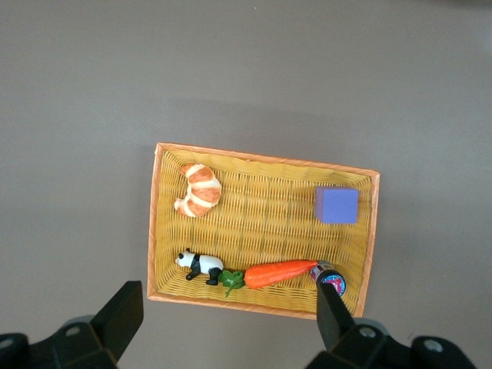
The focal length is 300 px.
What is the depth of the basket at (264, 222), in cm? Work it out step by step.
Physical size: about 39.7 cm
Edge pixels: (150, 220), (373, 246)
Size in pixels = sqrt((373 - 150)^2 + (246 - 220)^2) = 225 px
Depth = focal length * physical size / size in pixels = 300 * 39.7 / 225 = 52.9 cm
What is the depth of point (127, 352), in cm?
61.2
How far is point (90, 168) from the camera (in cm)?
57.9
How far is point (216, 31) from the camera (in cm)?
56.0
